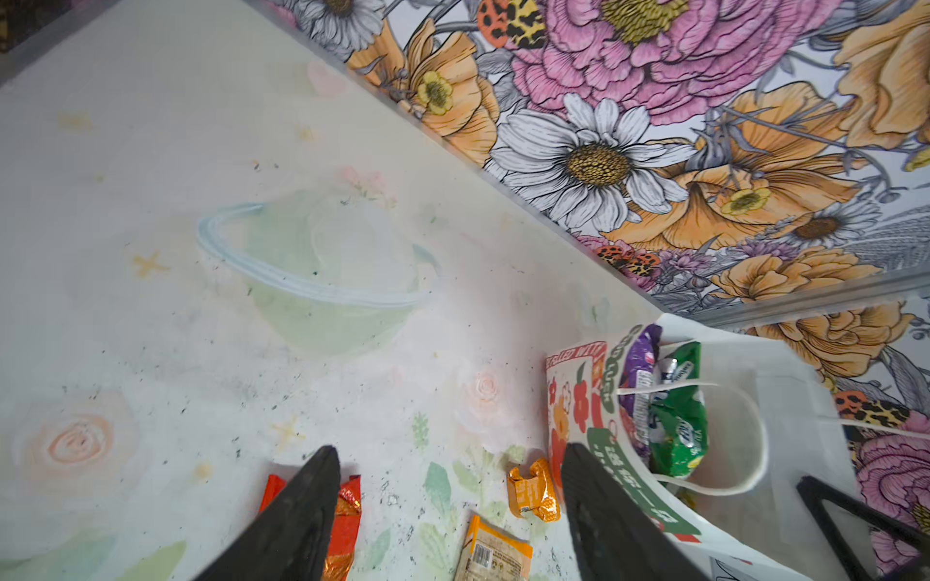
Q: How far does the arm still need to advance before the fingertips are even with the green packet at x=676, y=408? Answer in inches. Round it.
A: 6 in
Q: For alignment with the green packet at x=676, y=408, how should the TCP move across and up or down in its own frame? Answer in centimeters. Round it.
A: right by 20 cm / down by 14 cm
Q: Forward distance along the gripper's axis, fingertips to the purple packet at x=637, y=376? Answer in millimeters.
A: 166 mm
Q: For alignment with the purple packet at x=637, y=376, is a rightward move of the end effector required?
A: yep
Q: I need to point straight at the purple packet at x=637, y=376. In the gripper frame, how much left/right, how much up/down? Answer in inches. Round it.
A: right by 7 in / down by 5 in
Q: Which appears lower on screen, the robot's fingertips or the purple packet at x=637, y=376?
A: the robot's fingertips
